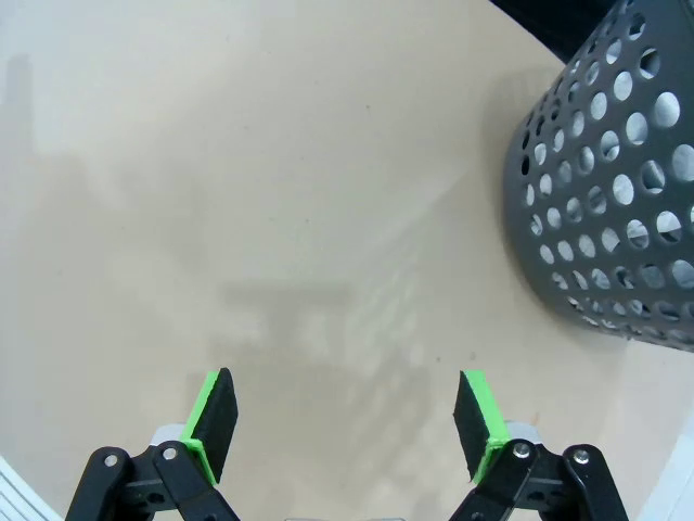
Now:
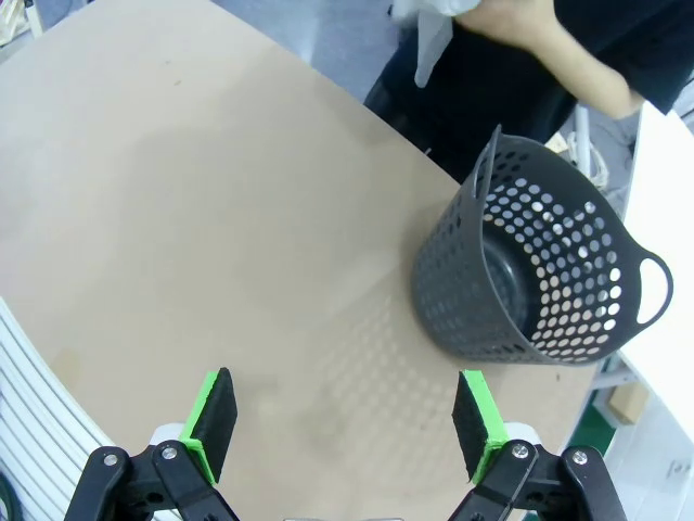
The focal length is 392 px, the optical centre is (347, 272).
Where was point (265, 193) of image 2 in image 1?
[237, 53]
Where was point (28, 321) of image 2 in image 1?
out of view
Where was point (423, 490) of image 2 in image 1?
out of view
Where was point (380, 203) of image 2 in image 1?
[438, 64]
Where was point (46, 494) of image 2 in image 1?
out of view
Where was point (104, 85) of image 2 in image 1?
out of view
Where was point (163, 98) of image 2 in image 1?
out of view
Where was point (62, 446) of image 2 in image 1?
out of view
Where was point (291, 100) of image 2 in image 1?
out of view
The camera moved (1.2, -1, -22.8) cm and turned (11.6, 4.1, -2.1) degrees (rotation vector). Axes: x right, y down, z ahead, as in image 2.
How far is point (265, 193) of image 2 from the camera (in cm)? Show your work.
Match in image 1: (237, 53)
Lens distortion: too large to triangulate
Depth ≈ 50.2 cm
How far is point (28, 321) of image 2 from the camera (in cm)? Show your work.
Match in image 1: out of view, so can't triangulate
Depth ≈ 36.3 cm
